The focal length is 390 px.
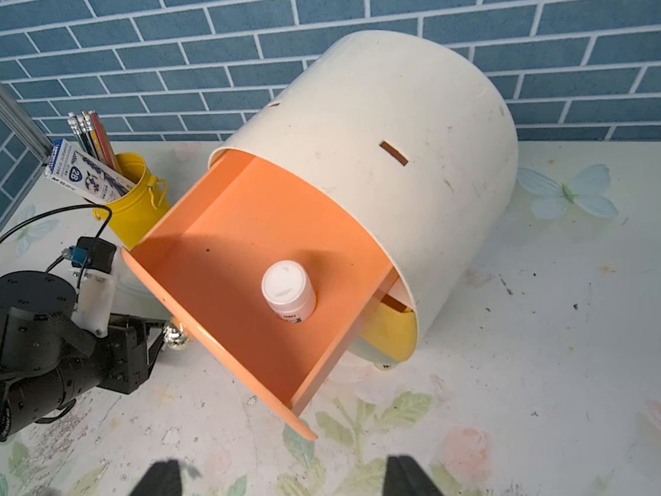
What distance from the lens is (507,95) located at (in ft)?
1.919

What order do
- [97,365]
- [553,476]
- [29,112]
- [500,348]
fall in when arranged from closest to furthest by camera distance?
[97,365], [553,476], [500,348], [29,112]

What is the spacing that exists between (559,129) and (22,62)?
880 millimetres

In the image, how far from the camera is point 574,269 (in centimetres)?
49.7

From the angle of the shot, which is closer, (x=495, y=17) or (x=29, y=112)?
(x=495, y=17)

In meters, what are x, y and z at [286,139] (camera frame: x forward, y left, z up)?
(0.285, 0.033, 0.073)

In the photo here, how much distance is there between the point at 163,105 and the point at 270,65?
0.749 feet

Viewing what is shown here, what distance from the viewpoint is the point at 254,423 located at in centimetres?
42.9

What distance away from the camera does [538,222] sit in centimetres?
53.6

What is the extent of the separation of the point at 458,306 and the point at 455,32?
314 mm

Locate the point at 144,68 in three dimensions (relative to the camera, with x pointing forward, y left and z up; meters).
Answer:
(0.612, 0.308, 0.275)

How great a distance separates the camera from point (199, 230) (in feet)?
1.137

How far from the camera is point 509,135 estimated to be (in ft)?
1.134

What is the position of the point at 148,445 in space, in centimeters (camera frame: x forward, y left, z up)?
(42.3, 20.9, -21.0)

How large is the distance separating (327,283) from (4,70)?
768 mm

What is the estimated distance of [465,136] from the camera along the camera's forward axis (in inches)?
12.37

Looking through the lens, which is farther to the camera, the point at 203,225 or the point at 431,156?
the point at 203,225

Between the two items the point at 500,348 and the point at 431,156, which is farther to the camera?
the point at 500,348

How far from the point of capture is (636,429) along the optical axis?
0.405 meters

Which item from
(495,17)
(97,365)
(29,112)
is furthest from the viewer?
(29,112)

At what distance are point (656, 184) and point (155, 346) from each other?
0.620 meters

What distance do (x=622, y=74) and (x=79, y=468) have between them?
78.5 centimetres

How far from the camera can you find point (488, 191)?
338 mm
